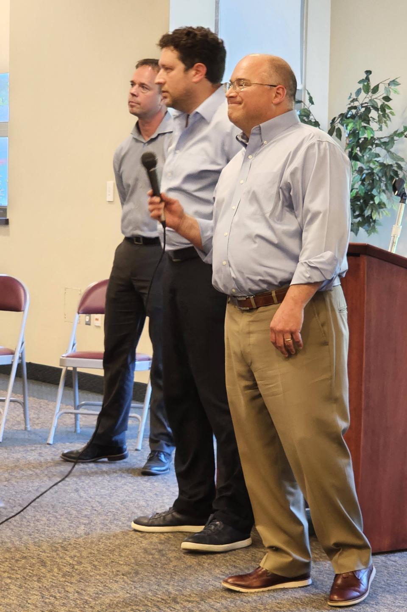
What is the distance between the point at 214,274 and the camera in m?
4.16

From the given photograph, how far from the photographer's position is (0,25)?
1167 cm

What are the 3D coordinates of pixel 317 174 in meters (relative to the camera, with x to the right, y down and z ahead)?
(0.31, -0.35, 3.76)

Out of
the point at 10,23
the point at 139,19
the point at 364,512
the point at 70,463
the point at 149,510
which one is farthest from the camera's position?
the point at 10,23

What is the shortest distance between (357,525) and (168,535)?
1.25m

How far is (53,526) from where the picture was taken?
522cm

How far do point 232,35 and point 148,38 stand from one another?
2.20 ft

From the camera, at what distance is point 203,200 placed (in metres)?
4.86

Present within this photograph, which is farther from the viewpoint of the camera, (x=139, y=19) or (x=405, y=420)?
(x=139, y=19)

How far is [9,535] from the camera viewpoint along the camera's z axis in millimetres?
5002

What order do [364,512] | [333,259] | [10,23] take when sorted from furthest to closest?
1. [10,23]
2. [364,512]
3. [333,259]

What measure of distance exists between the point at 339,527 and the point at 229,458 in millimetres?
903

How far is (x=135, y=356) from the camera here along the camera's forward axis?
6.90 m

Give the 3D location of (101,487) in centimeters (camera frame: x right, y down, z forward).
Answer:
(-45, 80, 618)

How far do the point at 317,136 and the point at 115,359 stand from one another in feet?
10.5

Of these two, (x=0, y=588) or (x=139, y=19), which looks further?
(x=139, y=19)

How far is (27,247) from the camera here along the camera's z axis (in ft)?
36.9

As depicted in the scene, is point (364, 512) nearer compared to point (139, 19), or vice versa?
point (364, 512)

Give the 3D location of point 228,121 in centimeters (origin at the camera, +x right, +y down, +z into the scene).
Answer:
(9, -63, 483)

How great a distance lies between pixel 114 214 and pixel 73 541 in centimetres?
536

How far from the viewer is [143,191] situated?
669cm

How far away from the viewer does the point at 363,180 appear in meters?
10.4

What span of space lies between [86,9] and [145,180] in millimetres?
3851
